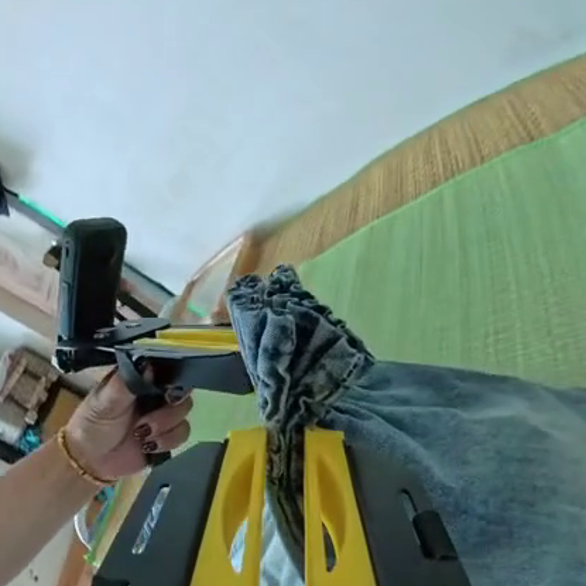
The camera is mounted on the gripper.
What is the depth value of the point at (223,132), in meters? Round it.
1.43 m.

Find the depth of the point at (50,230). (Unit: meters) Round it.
1.94 m.

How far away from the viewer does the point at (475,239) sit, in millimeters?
762 mm.

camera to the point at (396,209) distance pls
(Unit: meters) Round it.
1.07 m.

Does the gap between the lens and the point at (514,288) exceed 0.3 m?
Yes.

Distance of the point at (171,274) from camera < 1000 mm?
No.

